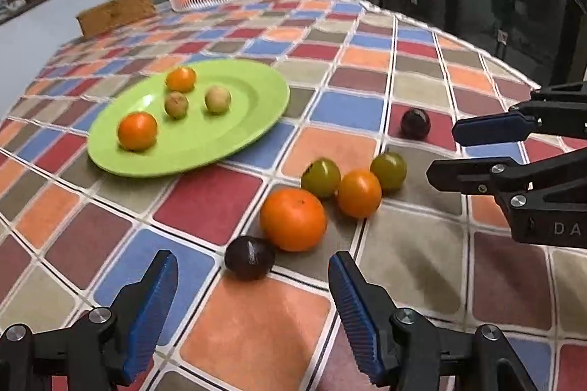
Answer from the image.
Set the gripper width for the large orange at x=293, y=221: how wide is it?
(A) 60 mm (B) 94 mm (C) 39 mm (D) 25 mm
=> (C)
How do the large orange at x=293, y=221 and the green plate compare, which is closer to the camera?
(A) the large orange (B) the green plate
=> (A)
Could you estimate how far the smaller orange at x=138, y=126 is from the camera?
(A) 188 mm (B) 265 mm (C) 372 mm (D) 523 mm
=> (B)
